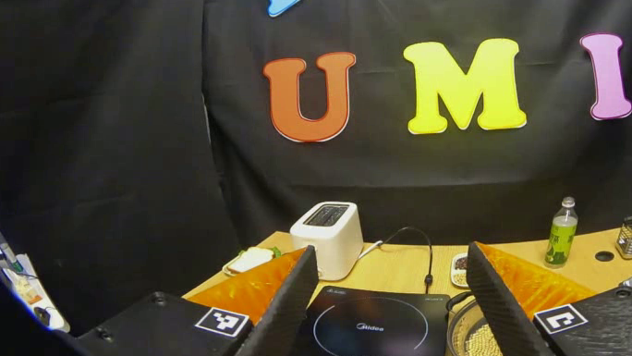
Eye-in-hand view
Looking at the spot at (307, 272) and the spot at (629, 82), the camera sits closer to the spot at (307, 272).
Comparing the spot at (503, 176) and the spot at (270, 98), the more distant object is the spot at (270, 98).
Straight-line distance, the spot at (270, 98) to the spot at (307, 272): 84.2 centimeters.
